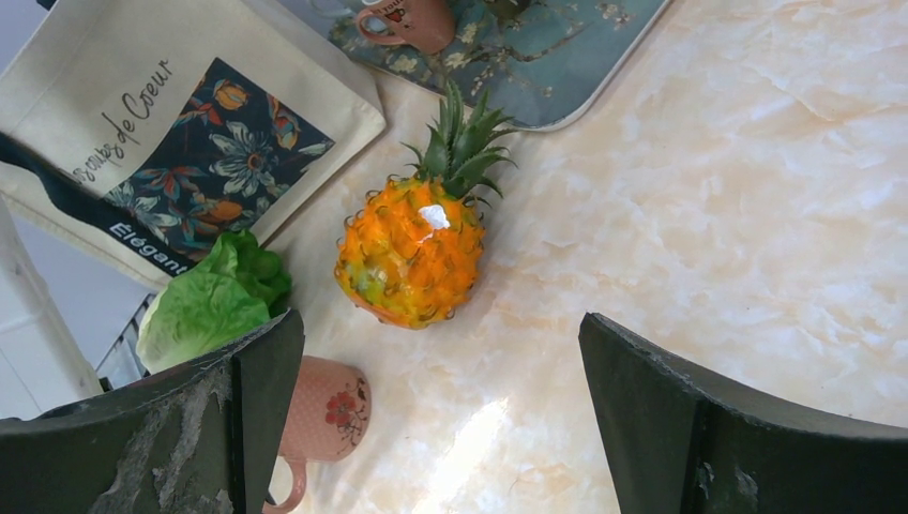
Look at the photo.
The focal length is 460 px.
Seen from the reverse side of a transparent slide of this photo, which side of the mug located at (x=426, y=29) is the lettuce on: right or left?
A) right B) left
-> A)
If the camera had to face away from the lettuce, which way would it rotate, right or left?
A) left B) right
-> B)
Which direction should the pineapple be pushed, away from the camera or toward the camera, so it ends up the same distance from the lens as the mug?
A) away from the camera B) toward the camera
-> A)
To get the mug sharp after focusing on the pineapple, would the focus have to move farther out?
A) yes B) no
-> A)
